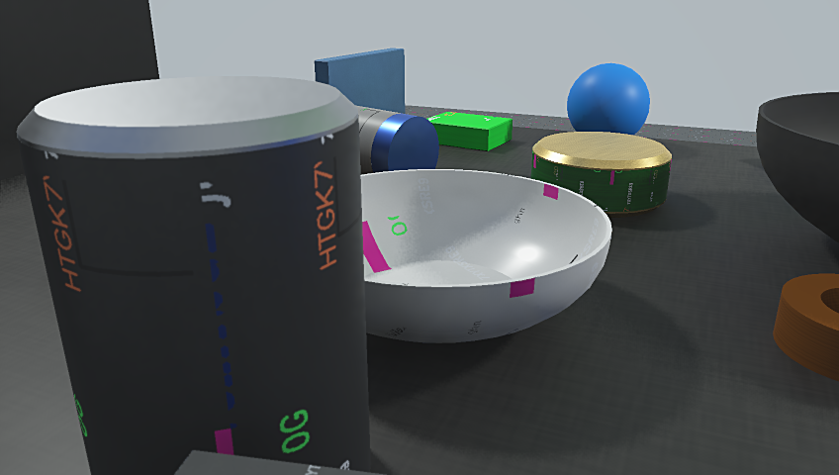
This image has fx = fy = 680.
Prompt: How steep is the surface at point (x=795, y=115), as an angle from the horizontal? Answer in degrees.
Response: 80

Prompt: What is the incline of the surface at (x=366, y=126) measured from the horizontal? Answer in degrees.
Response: 43

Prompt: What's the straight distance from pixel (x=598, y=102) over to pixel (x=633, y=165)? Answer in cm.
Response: 16.0

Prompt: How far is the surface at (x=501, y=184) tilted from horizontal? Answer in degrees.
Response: 85

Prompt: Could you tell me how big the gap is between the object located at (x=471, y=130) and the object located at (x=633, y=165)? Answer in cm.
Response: 9.3

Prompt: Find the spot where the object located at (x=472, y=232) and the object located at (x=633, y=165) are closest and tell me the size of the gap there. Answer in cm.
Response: 7.1

